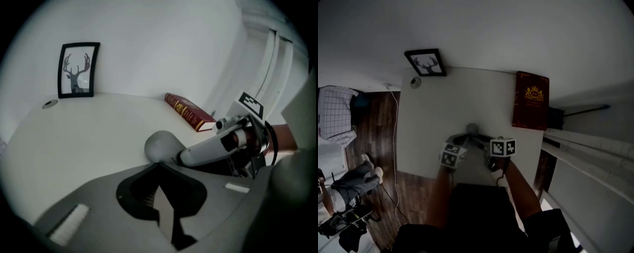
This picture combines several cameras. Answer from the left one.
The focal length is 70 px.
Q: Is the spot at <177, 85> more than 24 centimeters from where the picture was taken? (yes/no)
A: Yes
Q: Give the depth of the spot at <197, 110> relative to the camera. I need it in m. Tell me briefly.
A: The spot at <197, 110> has a depth from the camera of 0.323 meters.
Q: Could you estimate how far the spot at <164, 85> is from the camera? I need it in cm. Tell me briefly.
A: The z-distance from the camera to the spot at <164, 85> is 37.1 centimeters.
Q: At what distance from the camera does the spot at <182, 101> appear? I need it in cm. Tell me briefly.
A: The spot at <182, 101> has a depth from the camera of 35.5 centimeters.
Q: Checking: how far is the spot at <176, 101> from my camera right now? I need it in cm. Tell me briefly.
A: The range from the camera to the spot at <176, 101> is 34.6 centimeters.
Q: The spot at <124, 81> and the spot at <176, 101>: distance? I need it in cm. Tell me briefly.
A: The distance separating the spot at <124, 81> and the spot at <176, 101> is roughly 25.7 centimeters.
